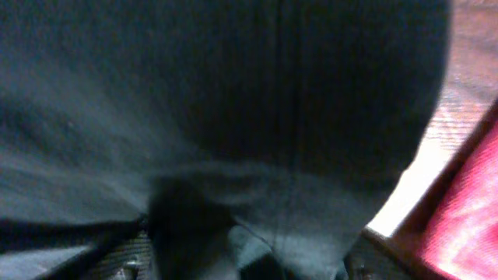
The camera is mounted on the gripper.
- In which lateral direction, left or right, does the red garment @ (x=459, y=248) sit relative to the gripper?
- Right for the red garment @ (x=459, y=248).
